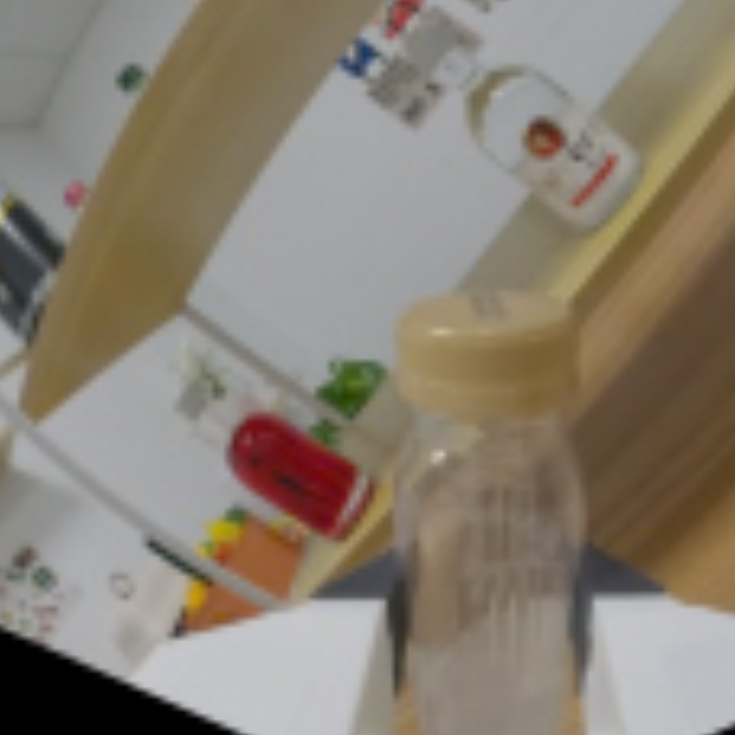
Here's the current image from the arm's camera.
What is the distance between the camera and the surface at (531, 622)? [cm] Answer in JSON.
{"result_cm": 9.8}
how much farther is the surface at (383, 344) compared to the tan cap near (493, 357)
[cm] Answer in JSON.
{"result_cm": 211.3}
Compute the norm of the vector from the red can near (299, 467) to the red-labelled bottle near (551, 145). [cm] Answer in JSON.
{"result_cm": 17.2}
